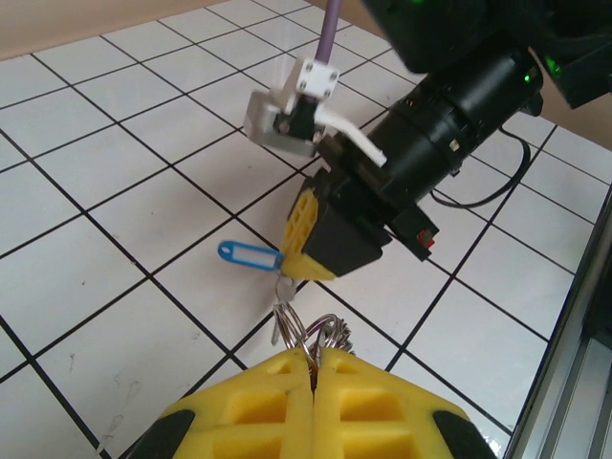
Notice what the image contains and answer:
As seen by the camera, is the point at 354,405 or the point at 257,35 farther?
the point at 257,35

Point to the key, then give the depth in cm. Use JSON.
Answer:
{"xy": [286, 288], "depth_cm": 29.8}

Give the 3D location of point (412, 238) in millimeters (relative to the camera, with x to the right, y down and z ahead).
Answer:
(65, 4, 228)

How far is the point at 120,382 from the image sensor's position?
0.881 feet

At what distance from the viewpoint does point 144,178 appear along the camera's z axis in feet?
1.30

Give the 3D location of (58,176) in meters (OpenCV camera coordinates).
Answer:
(-0.249, -0.056, 0.381)

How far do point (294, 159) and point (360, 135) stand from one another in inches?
9.38

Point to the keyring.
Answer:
(320,330)

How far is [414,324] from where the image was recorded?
33.0cm

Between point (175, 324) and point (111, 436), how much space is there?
8.5 centimetres

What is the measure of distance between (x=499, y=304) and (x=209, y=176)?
319 millimetres

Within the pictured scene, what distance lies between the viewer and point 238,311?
0.32 metres

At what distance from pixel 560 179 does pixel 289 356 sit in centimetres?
54.2

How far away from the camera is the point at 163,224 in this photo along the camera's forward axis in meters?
0.36

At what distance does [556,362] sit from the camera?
0.32 meters

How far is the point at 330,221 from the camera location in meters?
0.23

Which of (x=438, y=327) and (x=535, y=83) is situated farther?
(x=438, y=327)

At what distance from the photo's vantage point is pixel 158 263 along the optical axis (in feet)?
1.10
